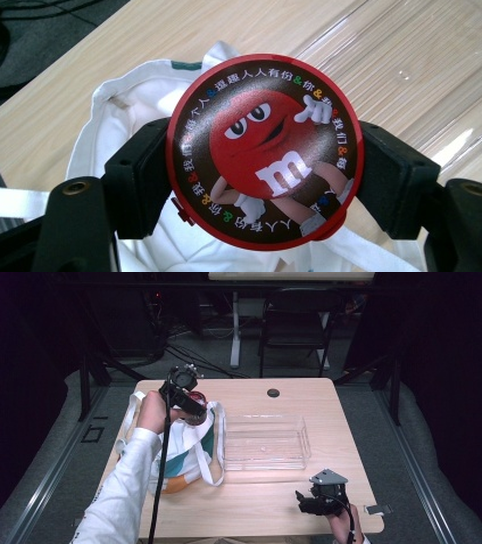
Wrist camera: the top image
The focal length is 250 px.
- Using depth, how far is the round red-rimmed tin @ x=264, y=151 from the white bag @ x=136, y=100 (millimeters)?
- 268 mm
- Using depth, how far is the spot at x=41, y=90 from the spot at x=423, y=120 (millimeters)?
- 515 mm
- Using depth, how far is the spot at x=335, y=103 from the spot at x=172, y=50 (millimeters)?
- 316 mm
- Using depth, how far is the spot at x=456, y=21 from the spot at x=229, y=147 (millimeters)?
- 371 mm
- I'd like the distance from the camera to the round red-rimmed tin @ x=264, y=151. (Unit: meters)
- 0.086 m
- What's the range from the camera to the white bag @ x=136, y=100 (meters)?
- 0.311 m
